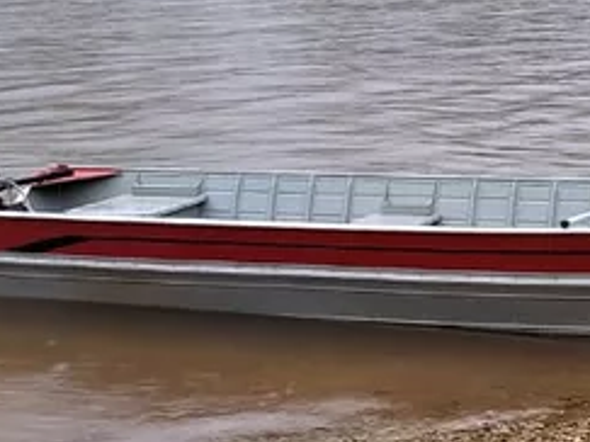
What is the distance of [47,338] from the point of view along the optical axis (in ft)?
31.0

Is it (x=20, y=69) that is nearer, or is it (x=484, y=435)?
(x=484, y=435)

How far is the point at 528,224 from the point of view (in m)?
9.66

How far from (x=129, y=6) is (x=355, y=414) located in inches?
868

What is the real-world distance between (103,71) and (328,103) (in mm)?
4210

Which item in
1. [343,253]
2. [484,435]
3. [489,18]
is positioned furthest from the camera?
[489,18]

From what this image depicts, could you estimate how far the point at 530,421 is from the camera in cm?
769

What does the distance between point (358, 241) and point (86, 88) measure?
10872 mm

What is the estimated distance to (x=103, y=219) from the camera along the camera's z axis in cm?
945

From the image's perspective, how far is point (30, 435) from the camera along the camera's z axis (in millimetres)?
7806

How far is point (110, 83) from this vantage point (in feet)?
64.2

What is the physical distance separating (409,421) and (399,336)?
1293mm

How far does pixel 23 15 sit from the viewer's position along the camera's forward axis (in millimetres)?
27589

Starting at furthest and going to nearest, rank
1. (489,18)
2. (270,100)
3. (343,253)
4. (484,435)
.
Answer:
(489,18) > (270,100) > (343,253) > (484,435)

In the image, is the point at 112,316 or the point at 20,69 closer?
the point at 112,316

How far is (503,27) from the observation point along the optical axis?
2489cm

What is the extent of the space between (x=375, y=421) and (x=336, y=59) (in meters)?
13.9

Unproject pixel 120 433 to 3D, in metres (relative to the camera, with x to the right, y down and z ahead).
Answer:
(-0.83, 1.00, 7.80)

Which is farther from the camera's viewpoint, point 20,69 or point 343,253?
point 20,69

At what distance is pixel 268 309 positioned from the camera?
9339 mm

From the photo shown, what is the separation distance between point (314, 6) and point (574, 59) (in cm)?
864

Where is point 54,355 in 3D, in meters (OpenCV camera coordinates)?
(-1.33, 0.74, 9.13)

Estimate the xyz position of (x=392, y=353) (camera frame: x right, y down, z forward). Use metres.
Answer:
(0.53, 0.72, 8.82)
